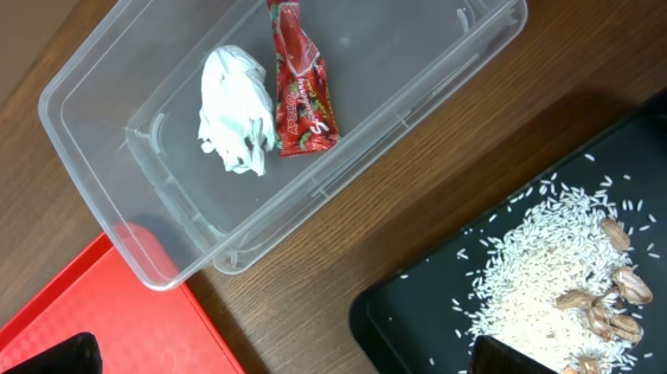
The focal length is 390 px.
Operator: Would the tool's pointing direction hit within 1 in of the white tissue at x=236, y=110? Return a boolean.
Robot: false
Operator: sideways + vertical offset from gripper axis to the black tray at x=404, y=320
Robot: Aligning the claw with the black tray at x=404, y=320 in gripper coordinates takes 3.7 in to the right and 5.3 in down.
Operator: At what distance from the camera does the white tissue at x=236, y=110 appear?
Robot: Somewhere near 12.6 in.
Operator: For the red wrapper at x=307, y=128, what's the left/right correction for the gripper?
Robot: 0.7 in to the right to line up with the red wrapper at x=307, y=128.
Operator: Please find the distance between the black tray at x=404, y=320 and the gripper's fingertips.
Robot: About 9.3 in.
